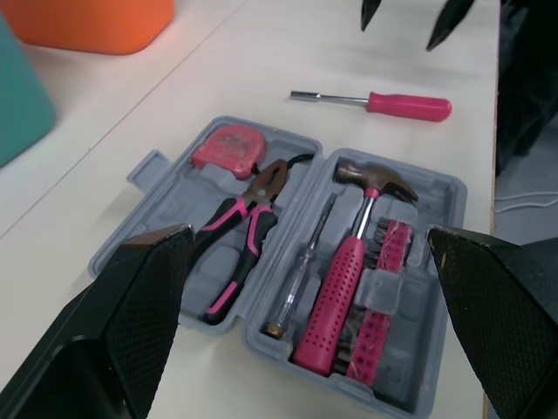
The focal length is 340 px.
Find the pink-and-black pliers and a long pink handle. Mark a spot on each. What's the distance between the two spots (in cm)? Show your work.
Pink-and-black pliers: at (255, 202), depth ~ 28.8 cm
Long pink handle: at (434, 109), depth ~ 36.0 cm
Offset in the image plane ~ 20.9 cm
Depth offset = 36.0 - 28.8 = 7.2 cm
Distance = sqrt(offset in the image plane**2 + depth offset**2) = sqrt(20.9**2 + 7.2**2) = 22.1 cm
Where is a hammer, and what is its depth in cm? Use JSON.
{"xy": [315, 353], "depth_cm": 20.9}
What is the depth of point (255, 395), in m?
0.21
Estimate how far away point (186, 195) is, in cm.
30.1
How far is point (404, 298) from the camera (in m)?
0.24
